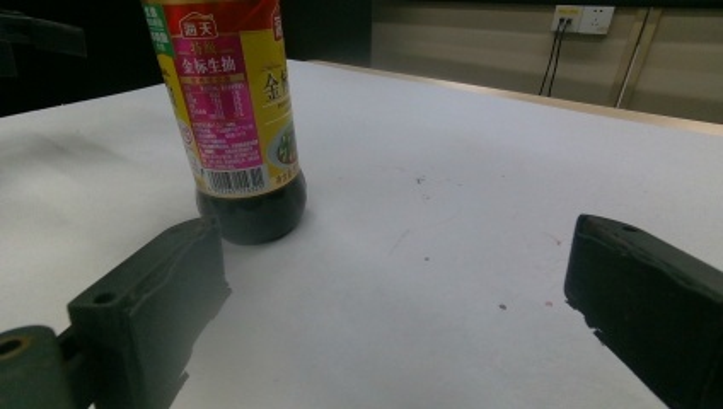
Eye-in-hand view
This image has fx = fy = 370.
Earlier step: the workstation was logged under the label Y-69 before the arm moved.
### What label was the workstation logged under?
Y-69

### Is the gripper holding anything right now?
No, it's holding nothing.

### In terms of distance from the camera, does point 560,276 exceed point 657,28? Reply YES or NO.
NO

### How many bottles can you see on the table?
There is one bottle on the table.

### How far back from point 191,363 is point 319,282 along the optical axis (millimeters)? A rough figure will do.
It's 38 mm farther away.

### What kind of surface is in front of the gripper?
It is a white tabletop with a few small dark marks on it.

